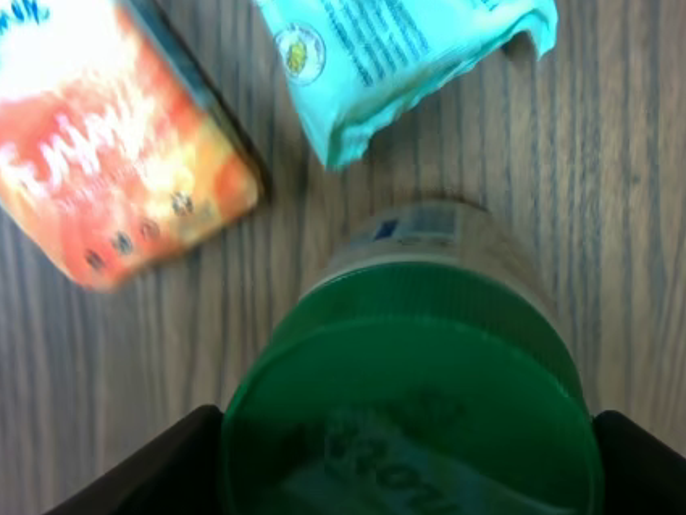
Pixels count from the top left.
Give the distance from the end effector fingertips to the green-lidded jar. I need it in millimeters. 18
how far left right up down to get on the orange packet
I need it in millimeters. left: 85, up: 53
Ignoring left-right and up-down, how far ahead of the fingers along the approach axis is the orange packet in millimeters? 54
